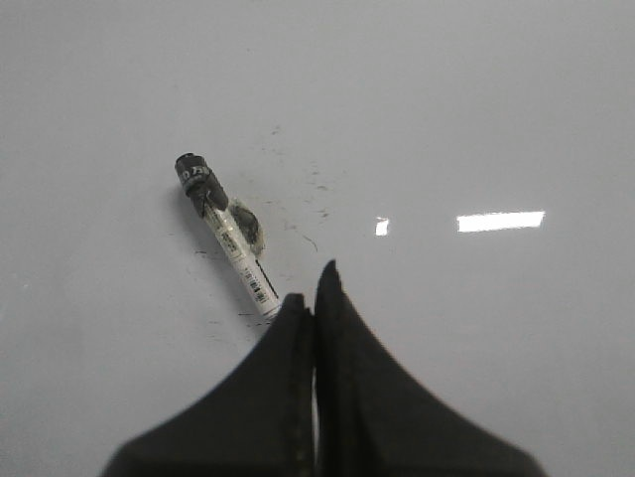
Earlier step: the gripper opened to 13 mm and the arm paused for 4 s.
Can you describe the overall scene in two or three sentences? A slim black-and-white tube-like object with printed markings lies at an angle on a glossy pale surface. Dark, pointed gripper fingers rise from the bottom edge, and a few dark smudges and bright reflections show on the surface.
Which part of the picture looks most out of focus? The dark gripper at the bottom
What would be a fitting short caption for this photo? A dark gripper points toward a slim black-and-white object on a pale, glossy surface.
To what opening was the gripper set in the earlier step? 13 mm
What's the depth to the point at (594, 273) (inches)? 12.3
